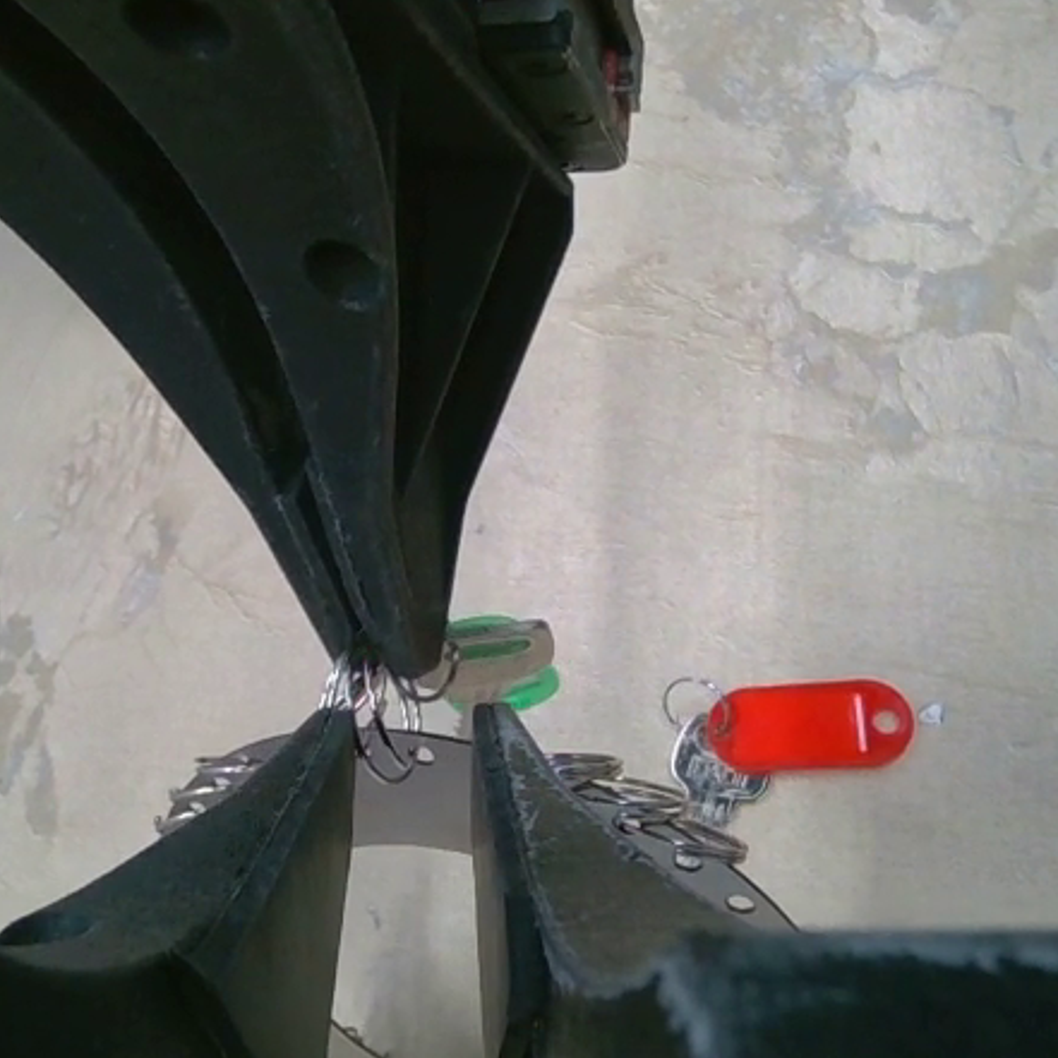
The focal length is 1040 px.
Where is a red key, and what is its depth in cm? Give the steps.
Location: (824, 723)
Opposite edges: (706, 734), (911, 719)
Size in the image = √((911 - 706)² + (734 - 719)²) = 206 px
Physical size ≈ 4.9 cm
Depth = focal length × physical size / size in the image = 1040 × 4.9 / 206 = 24.7 cm
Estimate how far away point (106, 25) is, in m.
0.079
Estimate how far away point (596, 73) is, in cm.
12.7
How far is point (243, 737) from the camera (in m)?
0.323
